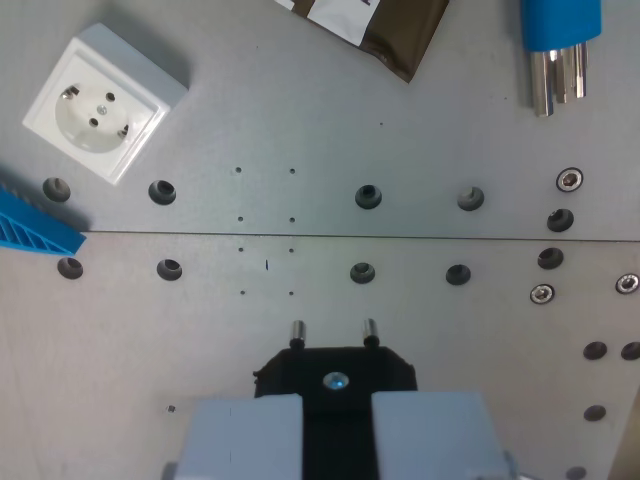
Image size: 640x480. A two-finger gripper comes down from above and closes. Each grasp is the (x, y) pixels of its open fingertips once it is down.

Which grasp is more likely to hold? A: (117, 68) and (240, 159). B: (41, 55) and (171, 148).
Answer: B

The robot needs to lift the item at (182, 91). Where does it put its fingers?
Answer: [[45, 57], [169, 146]]

